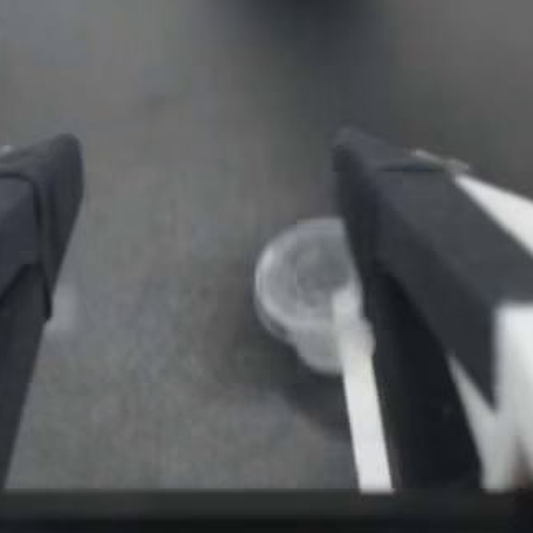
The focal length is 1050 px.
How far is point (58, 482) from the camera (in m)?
0.328
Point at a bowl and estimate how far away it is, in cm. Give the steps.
Position in the image: (306, 279)
Endpoints: (293, 349), (310, 219)
Span in pixels = sqrt((310 - 293)^2 + (349 - 219)^2) = 131 px
Actual span ≈ 4.1 cm
Depth = focal length * actual span / span in pixels = 1050 * 4.1 / 131 = 32.9 cm
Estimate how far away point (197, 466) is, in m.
0.322
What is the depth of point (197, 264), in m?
0.388
